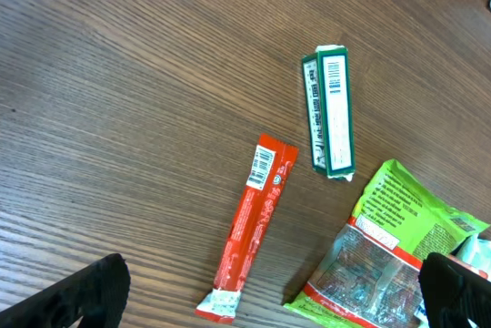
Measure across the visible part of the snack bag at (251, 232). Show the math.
True span ≈ 2.7 cm
Endpoints: (232, 225), (263, 237)
Apparent span = √((263 - 232)² + (237 - 225)²) = 33 px
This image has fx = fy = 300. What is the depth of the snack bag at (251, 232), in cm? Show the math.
Depth = focal length × true span / apparent span = 300 × 2.7 / 33 = 24.5 cm
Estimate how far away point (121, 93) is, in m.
0.196
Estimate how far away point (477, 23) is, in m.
0.300
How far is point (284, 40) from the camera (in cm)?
23.1
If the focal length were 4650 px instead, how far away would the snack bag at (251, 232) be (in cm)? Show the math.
Depth = focal length × true span / apparent span = 4650 × 2.7 / 33 = 380.5 cm
